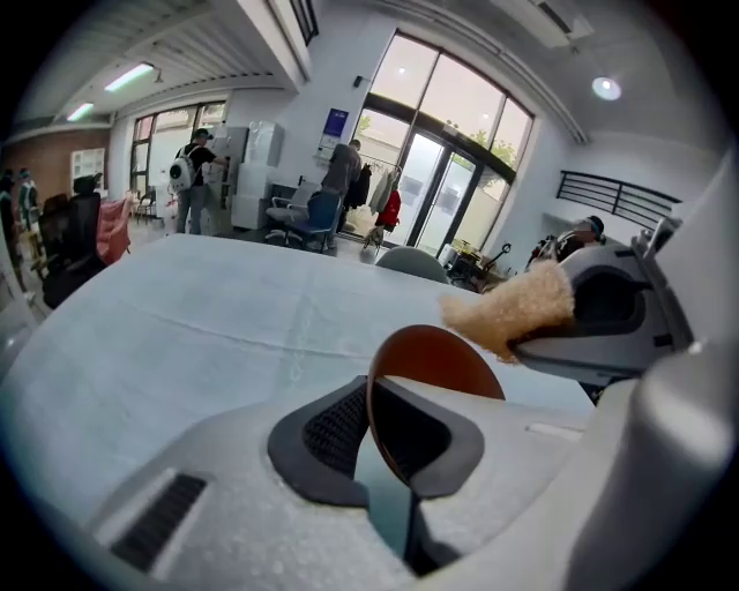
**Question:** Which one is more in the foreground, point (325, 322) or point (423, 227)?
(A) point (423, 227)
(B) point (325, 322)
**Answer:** (B)

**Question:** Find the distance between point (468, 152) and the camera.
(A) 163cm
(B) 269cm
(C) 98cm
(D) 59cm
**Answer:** (B)

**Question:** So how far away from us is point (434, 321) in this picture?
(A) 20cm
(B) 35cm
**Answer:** (B)

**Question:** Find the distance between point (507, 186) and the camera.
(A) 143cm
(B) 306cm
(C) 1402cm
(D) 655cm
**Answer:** (B)

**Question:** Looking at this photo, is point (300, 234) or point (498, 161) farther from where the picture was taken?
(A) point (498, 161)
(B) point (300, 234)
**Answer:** (A)

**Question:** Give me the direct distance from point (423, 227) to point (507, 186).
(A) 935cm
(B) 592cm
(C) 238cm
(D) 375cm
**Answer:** (C)

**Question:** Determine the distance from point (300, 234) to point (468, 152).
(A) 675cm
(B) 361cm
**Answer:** (B)

